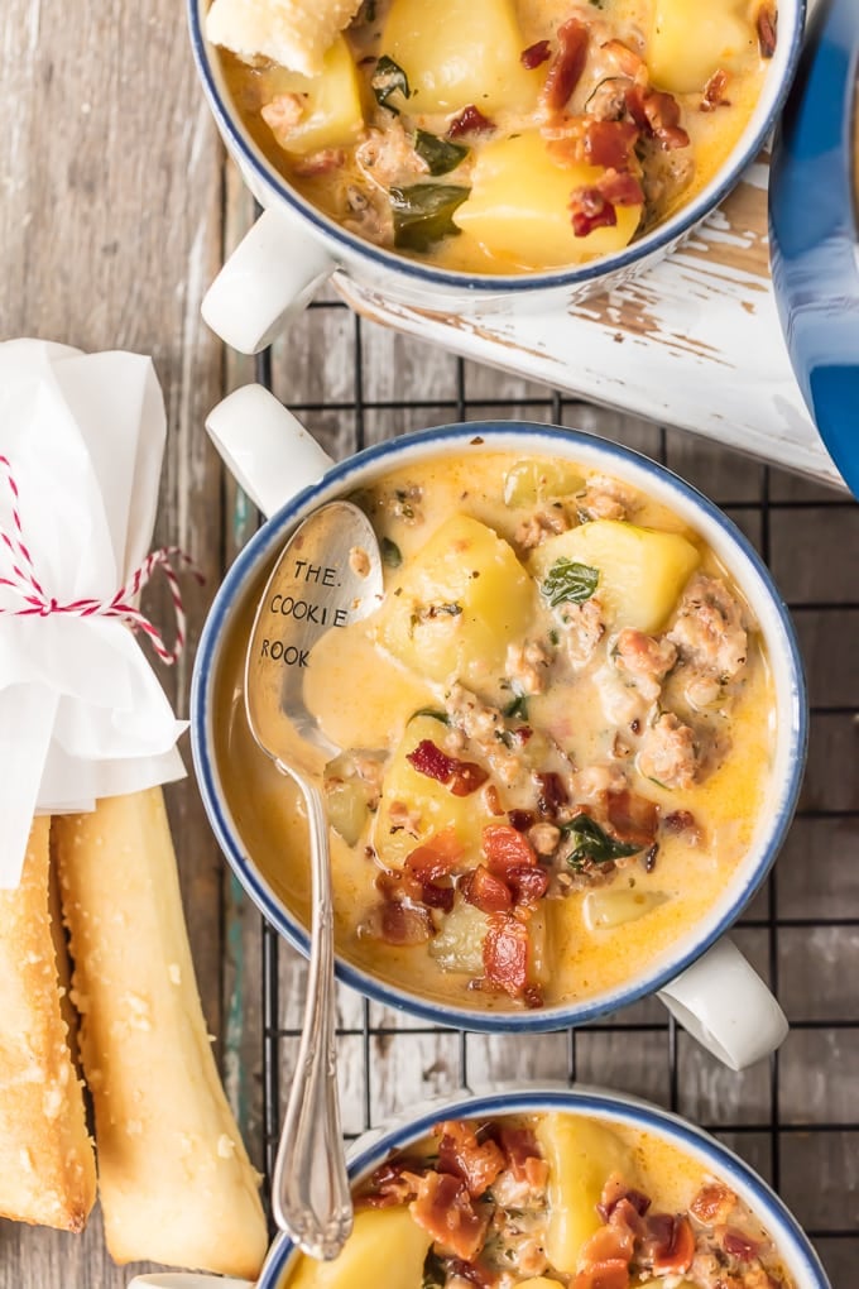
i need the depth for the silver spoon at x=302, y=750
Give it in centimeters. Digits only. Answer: 43.8
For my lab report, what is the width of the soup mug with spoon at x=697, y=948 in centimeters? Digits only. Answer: 12.5
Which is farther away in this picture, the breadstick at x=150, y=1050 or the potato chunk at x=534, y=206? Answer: breadstick
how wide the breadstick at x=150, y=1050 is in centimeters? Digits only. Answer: 2.8
